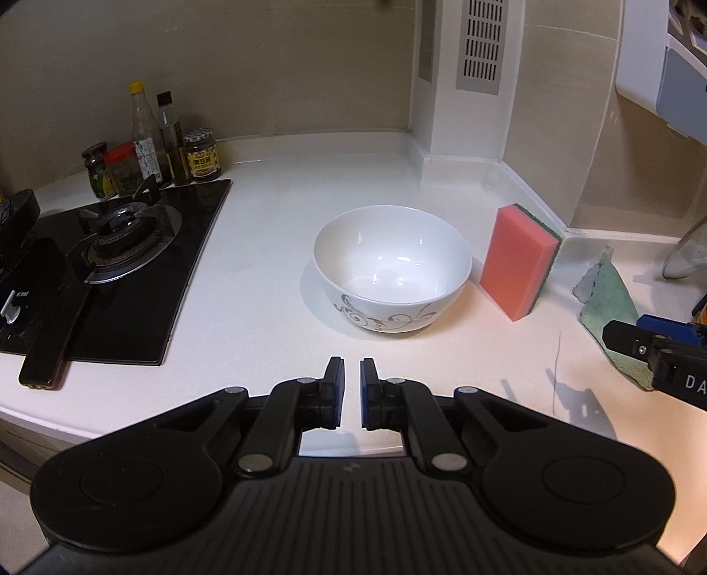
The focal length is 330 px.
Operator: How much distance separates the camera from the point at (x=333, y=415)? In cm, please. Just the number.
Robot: 10.0
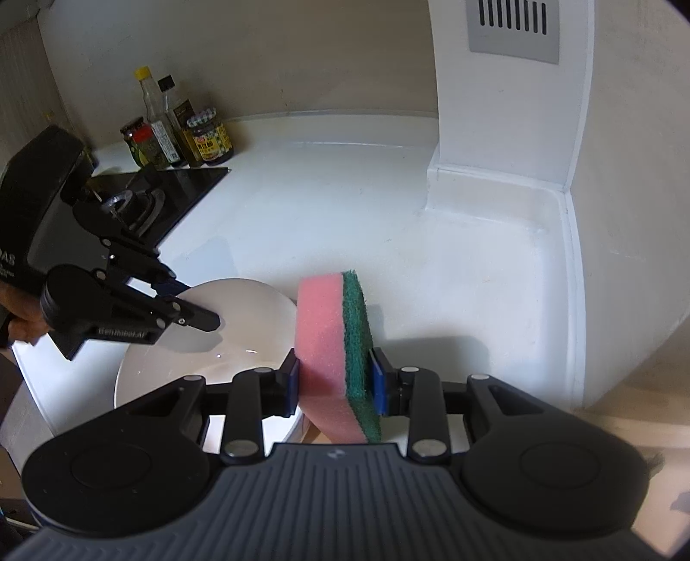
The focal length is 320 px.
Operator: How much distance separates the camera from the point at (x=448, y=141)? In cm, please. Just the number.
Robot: 27.6
